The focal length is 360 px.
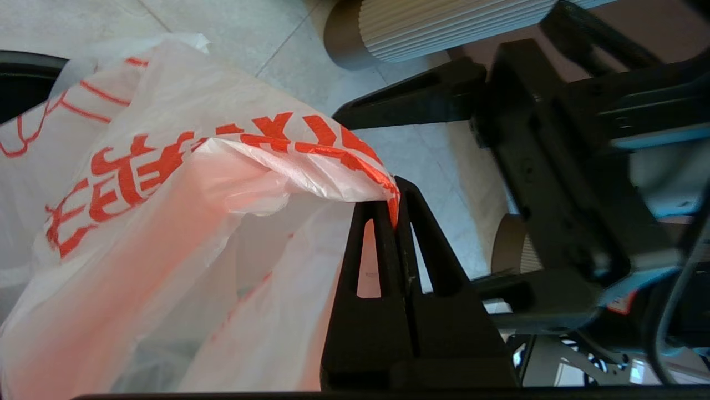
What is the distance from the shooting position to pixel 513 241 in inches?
42.94

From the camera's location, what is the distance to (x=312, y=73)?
2.403 feet

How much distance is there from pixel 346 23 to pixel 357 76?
0.20 meters

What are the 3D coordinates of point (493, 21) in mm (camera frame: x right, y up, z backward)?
(191, 248, -485)

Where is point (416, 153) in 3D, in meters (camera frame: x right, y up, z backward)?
(0.149, 0.121, -0.849)

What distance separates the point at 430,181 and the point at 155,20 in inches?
25.04

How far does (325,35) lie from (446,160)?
43.7 cm

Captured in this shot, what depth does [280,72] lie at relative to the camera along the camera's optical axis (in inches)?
26.65

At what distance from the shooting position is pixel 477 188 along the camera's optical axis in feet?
3.43

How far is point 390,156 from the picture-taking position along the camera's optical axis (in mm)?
793

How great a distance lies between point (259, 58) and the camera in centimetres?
64.5

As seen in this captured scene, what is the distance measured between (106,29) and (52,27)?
57mm

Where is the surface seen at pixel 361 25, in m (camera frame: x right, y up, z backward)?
(0.015, 0.295, -0.592)

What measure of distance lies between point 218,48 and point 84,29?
0.594ft

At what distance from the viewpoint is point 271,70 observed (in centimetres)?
66.3

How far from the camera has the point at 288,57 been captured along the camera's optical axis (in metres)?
0.69

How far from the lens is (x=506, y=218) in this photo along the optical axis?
1.15 metres
